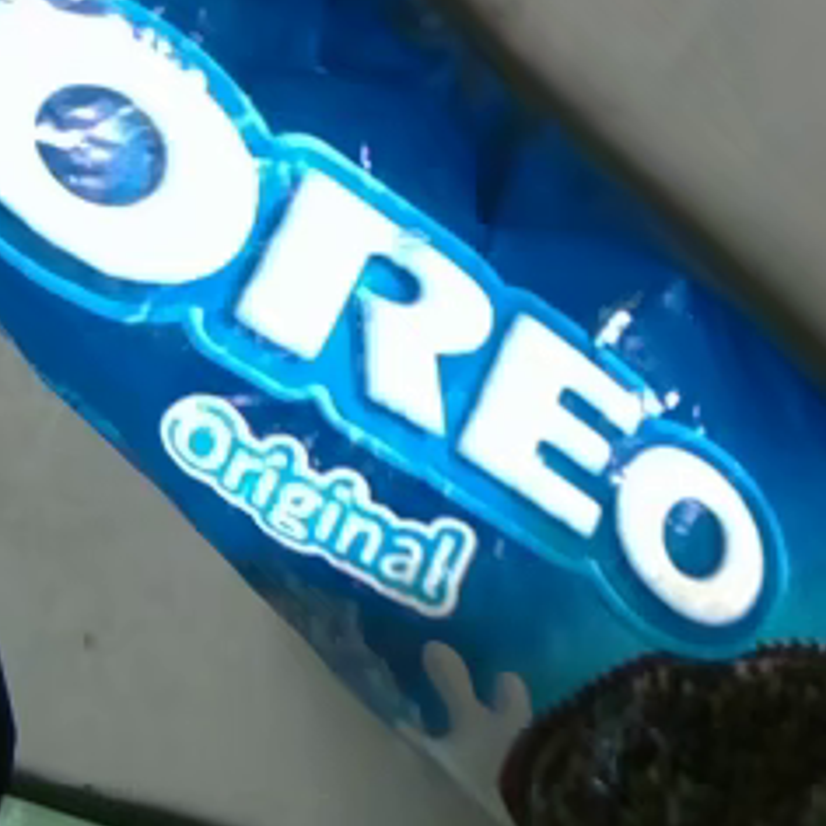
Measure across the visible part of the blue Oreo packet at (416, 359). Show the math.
True size ≈ 5.2 cm
Endpoints: (228, 557), (598, 169)
Size in the image = √((598 − 228)² + (557 − 169)²) = 536 px
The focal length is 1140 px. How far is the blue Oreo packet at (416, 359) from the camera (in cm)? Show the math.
Distance from the camera = focal length × true size / size in the image = 1140 × 5.2 / 536 = 11.1 cm
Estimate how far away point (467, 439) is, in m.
0.105
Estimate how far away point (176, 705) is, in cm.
13.5
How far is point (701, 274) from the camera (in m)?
0.112
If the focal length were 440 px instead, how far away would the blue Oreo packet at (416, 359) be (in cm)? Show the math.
Distance from the camera = focal length × true size / size in the image = 440 × 5.2 / 536 = 4.3 cm
